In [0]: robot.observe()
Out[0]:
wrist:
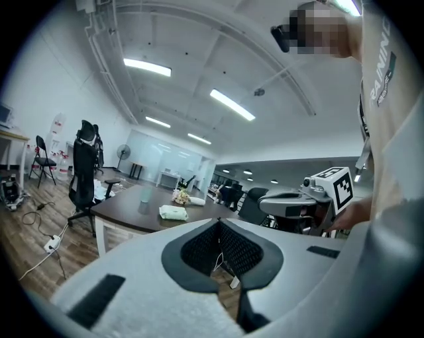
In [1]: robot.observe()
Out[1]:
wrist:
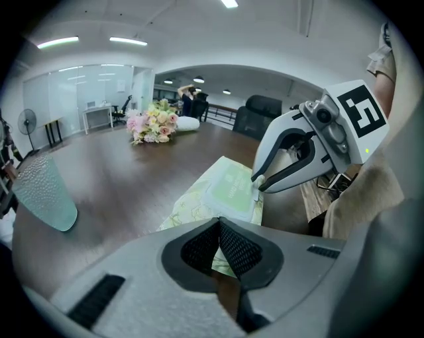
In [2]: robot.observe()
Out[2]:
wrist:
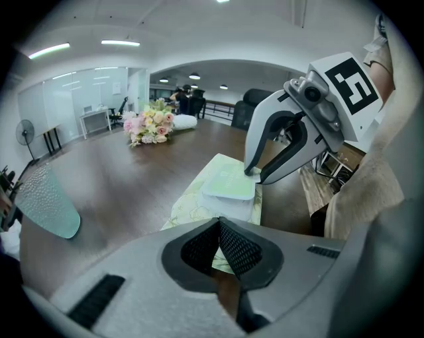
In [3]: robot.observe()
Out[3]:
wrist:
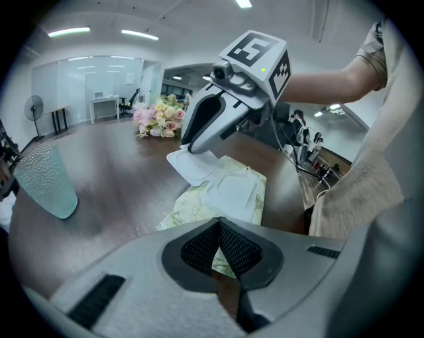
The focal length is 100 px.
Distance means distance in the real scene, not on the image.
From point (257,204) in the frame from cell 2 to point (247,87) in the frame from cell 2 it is 450 cm.
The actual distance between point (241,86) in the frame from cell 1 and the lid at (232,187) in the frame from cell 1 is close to 458 cm.
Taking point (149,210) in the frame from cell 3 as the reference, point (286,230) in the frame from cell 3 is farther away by 3 cm.
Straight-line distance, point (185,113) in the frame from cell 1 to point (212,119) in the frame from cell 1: 146 cm.
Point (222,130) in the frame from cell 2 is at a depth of 65 cm.
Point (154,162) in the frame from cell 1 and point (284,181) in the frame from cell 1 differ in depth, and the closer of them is point (284,181) in the frame from cell 1.
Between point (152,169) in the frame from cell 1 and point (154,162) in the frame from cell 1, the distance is 3 cm.
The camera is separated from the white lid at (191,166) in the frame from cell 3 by 14 cm.
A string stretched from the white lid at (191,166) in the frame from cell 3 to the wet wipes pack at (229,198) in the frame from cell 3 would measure 7 cm.
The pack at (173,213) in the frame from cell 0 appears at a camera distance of 58 cm.
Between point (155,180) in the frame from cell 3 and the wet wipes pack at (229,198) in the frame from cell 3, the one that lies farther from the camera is point (155,180) in the frame from cell 3.
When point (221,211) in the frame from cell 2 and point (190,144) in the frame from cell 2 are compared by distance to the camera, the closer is point (221,211) in the frame from cell 2.
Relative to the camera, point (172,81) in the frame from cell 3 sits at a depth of 371 cm.
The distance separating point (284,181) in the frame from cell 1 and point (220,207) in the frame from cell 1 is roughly 8 cm.
